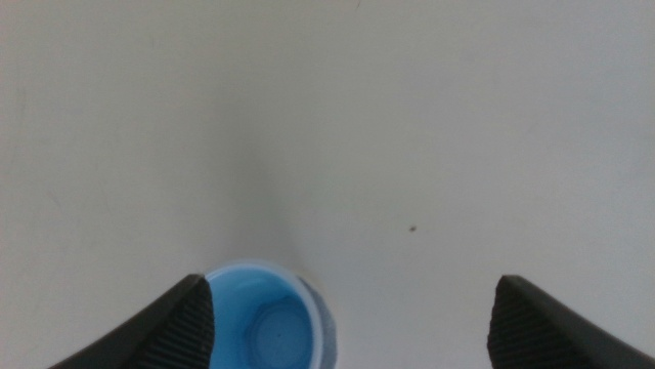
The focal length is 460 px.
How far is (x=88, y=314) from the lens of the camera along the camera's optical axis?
0.996ft

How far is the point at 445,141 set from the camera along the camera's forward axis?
12.05 inches

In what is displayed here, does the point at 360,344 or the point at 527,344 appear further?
the point at 360,344

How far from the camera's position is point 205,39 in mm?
339

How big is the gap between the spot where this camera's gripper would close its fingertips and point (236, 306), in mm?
155

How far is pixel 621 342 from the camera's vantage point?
0.270ft

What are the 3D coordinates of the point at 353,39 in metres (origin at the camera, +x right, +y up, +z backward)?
(0.019, 0.104, -0.336)

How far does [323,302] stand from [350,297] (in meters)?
0.02

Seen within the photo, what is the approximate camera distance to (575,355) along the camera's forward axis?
8.2 centimetres

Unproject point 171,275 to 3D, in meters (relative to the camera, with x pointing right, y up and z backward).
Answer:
(-0.102, -0.060, -0.304)

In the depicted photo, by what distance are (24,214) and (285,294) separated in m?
0.20

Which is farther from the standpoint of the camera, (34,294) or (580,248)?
(34,294)

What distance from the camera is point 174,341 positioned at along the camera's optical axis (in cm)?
9.4

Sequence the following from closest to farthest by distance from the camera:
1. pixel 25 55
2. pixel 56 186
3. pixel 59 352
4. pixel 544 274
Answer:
pixel 544 274 → pixel 59 352 → pixel 56 186 → pixel 25 55

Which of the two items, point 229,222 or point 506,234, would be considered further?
point 229,222

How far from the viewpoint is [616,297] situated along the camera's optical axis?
26.6cm

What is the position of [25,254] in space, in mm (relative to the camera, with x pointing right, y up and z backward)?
(-206, -48, -316)

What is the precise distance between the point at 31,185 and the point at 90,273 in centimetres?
7.7

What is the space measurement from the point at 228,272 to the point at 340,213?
97 millimetres

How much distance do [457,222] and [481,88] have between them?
3.69 inches

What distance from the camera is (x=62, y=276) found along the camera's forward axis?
31.2cm

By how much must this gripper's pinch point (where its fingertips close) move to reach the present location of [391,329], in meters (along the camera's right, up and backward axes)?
(0.032, -0.056, -0.160)

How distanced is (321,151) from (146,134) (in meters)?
0.12

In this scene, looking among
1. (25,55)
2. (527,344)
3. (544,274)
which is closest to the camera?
(527,344)

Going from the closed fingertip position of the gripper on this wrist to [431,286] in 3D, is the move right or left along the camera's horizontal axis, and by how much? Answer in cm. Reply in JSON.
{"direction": "right", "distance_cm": 5.6}

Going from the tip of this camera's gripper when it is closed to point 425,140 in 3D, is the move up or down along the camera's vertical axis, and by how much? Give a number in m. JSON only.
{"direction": "up", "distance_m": 0.060}

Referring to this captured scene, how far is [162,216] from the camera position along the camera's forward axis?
0.31m
